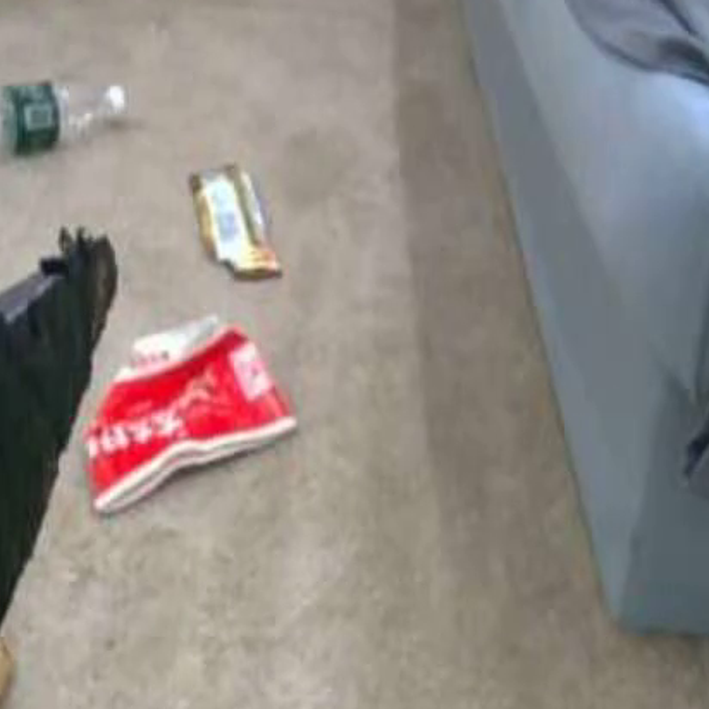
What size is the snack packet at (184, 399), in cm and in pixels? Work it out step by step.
True span ~ 15.3 cm
Opposite edges: (85, 445), (266, 362)
Span in the image = sqrt((266 - 85)**2 + (445 - 362)**2) = 199 px
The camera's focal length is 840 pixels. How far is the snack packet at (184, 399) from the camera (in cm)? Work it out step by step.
Depth = focal length * true span / span in the image = 840 * 15.3 / 199 = 64.6 cm
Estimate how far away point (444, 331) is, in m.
0.83
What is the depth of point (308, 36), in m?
1.44
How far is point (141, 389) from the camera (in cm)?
67.1
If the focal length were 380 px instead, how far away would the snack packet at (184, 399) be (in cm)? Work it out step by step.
Depth = focal length * true span / span in the image = 380 * 15.3 / 199 = 29.2 cm
